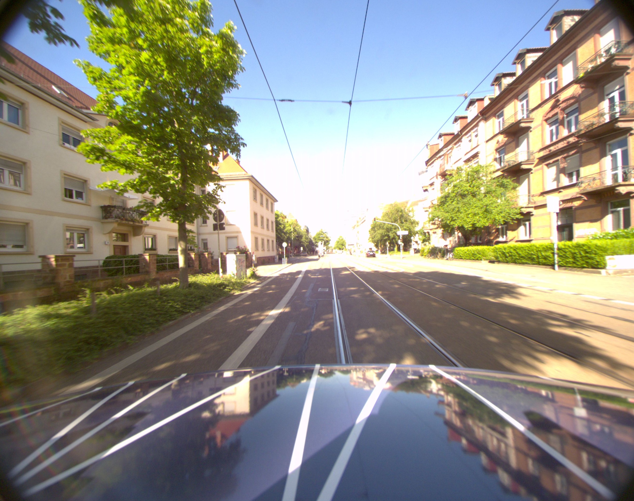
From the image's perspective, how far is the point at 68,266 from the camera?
293 inches

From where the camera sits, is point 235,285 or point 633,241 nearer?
point 235,285

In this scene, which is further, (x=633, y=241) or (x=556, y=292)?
(x=633, y=241)

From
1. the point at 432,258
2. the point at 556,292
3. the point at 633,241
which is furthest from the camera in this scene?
the point at 432,258

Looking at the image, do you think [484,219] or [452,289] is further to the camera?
[484,219]

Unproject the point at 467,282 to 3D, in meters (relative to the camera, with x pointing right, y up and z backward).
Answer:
(7.13, -1.42, -10.61)

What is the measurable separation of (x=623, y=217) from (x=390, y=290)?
16.0 m

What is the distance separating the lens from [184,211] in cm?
702

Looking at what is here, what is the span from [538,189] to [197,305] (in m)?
25.5

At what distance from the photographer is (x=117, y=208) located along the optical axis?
47.7ft

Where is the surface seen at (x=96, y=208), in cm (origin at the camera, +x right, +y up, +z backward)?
(-1415, 283, -1421)

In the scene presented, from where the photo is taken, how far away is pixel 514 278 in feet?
37.6

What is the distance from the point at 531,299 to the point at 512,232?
18.6 meters

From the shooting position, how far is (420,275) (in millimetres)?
13595

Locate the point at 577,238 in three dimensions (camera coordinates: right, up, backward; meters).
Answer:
(18.06, 1.03, -15.50)

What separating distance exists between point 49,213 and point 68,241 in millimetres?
1982

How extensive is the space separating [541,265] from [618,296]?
5.82 metres

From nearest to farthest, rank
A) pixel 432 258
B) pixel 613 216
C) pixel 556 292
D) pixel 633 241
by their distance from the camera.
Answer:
pixel 556 292 < pixel 633 241 < pixel 613 216 < pixel 432 258

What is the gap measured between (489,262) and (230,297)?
1917 centimetres

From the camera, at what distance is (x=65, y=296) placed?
7300 mm

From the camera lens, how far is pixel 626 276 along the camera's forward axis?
9247 mm

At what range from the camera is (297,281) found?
12.4 metres

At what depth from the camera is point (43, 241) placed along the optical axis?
11564 millimetres
